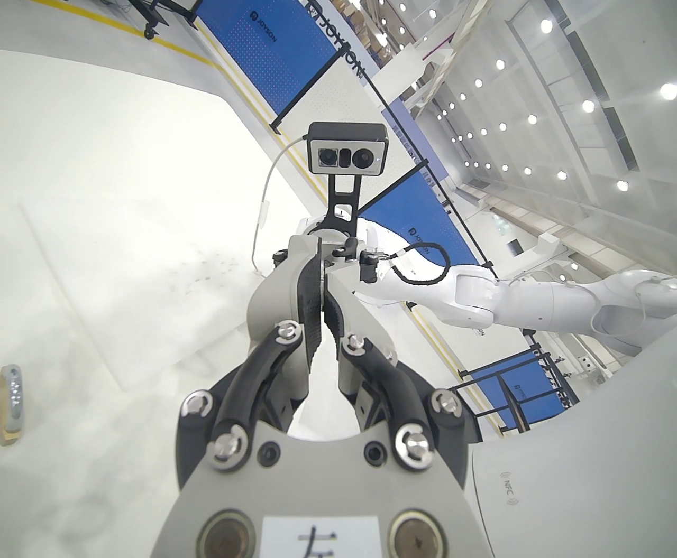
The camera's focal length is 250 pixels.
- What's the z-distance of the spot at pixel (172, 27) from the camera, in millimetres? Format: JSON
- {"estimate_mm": 2081}
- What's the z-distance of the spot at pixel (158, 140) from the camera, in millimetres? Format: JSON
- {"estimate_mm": 382}
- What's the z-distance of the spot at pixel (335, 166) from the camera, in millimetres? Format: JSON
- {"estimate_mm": 219}
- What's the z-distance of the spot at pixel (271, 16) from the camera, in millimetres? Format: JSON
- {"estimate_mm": 2339}
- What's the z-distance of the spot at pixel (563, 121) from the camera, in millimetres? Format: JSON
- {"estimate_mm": 4927}
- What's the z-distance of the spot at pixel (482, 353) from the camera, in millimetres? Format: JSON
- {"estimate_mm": 3852}
